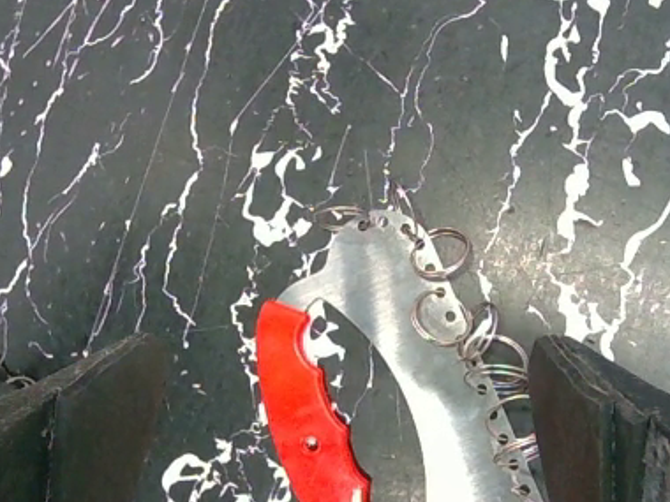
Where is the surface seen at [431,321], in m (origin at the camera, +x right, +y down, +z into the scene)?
(0.037, 0.027, 0.266)

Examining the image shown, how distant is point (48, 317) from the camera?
313 mm

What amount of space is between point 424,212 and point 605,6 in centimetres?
10.5

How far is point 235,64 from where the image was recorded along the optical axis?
0.986ft

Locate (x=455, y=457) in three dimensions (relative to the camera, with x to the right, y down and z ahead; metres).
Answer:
(0.046, 0.078, 0.259)

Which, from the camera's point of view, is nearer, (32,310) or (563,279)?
(563,279)

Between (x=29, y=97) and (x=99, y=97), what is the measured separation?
3.6 cm

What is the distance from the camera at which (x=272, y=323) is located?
280mm

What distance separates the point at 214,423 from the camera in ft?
0.943

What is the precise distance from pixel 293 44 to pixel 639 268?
0.543ft

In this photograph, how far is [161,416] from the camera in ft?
0.964

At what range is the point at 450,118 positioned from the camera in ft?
0.896

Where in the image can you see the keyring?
[381, 439]

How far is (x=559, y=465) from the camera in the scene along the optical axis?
12.3cm

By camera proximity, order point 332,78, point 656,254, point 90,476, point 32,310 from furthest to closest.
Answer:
1. point 32,310
2. point 332,78
3. point 656,254
4. point 90,476

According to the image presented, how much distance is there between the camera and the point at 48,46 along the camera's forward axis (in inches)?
12.85

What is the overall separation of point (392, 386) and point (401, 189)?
7.8 cm

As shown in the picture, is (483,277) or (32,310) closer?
(483,277)
